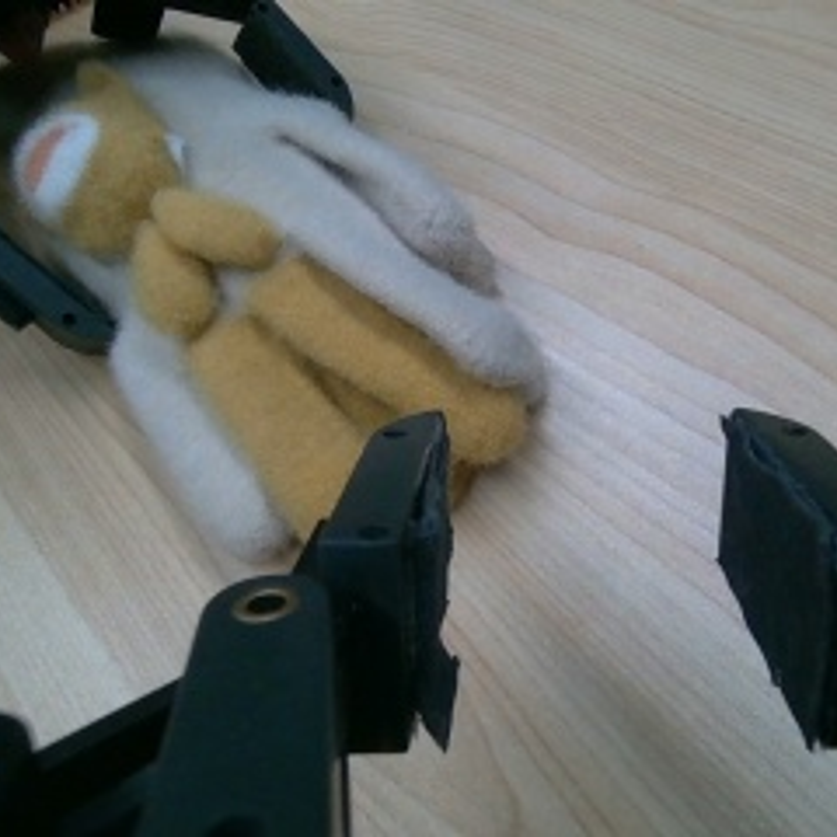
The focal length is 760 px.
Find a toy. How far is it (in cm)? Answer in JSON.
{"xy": [273, 249], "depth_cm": 16.8}
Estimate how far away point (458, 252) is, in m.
0.180
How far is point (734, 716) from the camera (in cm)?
13.6
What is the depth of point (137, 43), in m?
0.217
